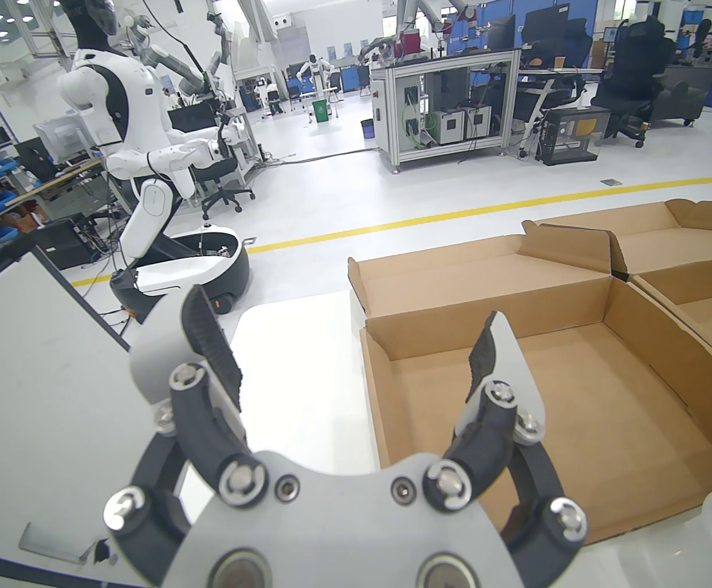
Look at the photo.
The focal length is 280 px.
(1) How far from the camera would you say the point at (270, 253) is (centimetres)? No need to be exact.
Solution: 200
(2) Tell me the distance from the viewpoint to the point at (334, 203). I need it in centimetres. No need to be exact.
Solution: 249
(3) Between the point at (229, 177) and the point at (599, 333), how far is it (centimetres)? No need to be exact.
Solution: 334
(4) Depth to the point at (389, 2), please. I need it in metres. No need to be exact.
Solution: 4.68
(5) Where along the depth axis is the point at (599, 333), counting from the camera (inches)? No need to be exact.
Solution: 13
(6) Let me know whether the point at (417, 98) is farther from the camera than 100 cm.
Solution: yes
